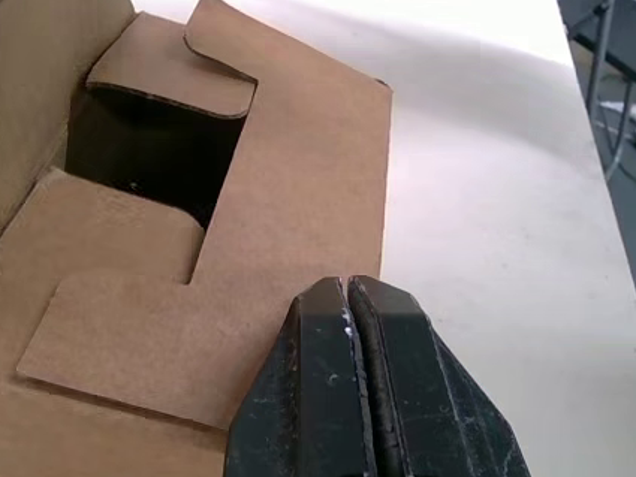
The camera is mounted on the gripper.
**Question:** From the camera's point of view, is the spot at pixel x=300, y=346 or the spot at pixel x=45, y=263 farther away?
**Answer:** the spot at pixel x=45, y=263

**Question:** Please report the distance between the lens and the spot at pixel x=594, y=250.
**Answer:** 9.6 inches

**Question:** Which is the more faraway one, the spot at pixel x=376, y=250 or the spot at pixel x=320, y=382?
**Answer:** the spot at pixel x=376, y=250

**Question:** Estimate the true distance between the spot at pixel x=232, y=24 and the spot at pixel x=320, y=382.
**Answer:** 4.0 inches

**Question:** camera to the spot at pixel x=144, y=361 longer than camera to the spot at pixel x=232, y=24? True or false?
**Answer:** false

